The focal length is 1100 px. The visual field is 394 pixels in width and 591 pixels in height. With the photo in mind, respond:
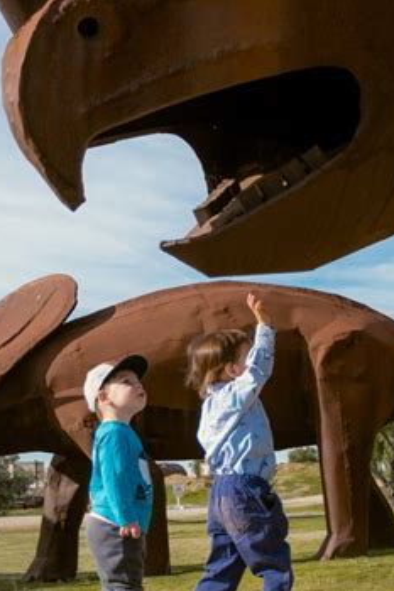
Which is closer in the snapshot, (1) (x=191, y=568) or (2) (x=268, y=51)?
(2) (x=268, y=51)

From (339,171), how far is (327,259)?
0.30 m

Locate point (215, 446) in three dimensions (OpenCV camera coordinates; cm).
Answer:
(8, 61, 444)

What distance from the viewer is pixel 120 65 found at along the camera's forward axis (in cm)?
255

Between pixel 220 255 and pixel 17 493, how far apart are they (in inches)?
1587

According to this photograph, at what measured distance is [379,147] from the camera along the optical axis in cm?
272

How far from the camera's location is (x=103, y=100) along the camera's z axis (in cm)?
254

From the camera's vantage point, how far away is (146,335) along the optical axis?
30.8 ft

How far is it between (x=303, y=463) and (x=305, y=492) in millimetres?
10501

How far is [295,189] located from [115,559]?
2543 millimetres

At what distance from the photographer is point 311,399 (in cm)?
937

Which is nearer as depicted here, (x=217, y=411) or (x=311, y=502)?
(x=217, y=411)

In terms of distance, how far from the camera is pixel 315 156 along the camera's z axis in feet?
9.14

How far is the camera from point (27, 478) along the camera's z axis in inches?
1873

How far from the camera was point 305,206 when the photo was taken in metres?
2.74

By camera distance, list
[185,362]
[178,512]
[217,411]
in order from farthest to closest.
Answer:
[178,512] > [185,362] > [217,411]

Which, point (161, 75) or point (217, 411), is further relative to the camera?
point (217, 411)

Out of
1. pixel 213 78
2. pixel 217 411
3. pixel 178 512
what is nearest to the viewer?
pixel 213 78

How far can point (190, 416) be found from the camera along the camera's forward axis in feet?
31.1

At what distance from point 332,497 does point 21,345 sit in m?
3.09

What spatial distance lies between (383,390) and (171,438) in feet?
6.09

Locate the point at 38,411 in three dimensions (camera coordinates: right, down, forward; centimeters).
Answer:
(-140, 102, 982)

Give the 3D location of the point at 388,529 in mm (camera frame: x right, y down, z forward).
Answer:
(1723, 2108, 9927)
